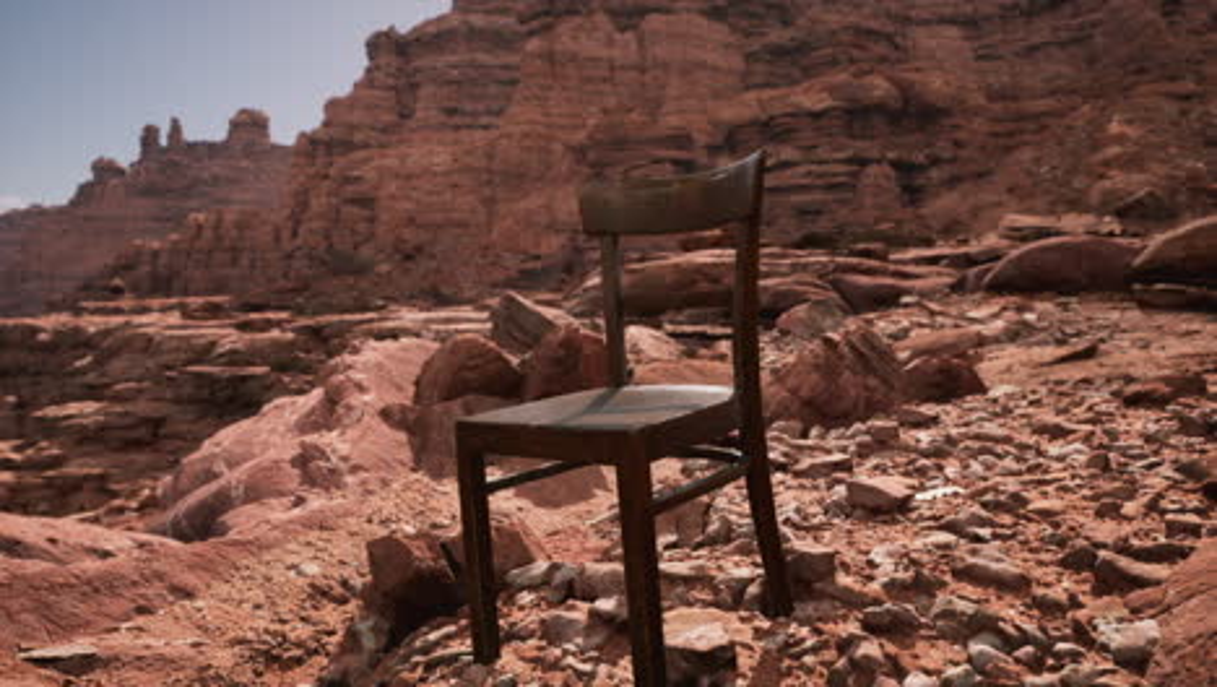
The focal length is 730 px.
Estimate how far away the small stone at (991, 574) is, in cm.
185.8
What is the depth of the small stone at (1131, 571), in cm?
174.2
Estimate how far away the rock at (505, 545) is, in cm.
238.3
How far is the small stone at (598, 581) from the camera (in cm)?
207.6
